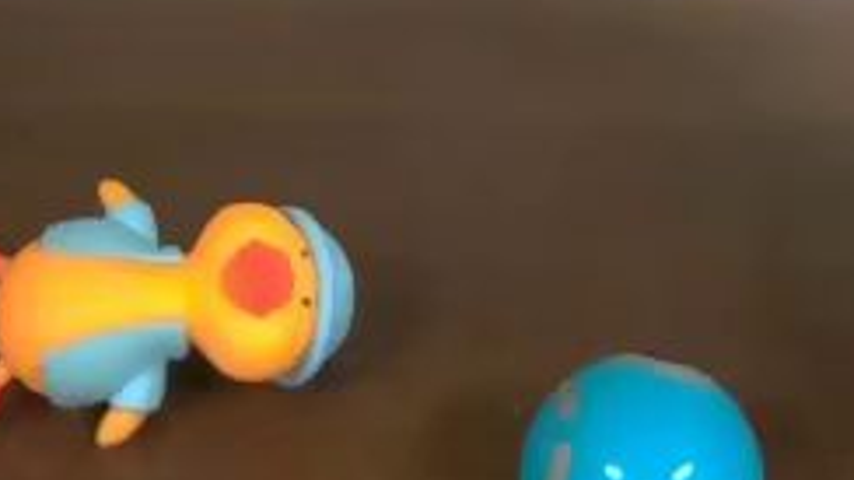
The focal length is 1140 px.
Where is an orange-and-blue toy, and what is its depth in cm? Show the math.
Position in the image: (106, 299)
Edges: (140, 201), (140, 429)
Size in the image = 429 − 201 = 228 px
True size ≈ 6.6 cm
Depth = focal length × true size ÷ size in the image = 1140 × 6.6 ÷ 228 = 33.0 cm
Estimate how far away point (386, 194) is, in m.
0.440
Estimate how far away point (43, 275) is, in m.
0.313
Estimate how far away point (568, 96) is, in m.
0.515
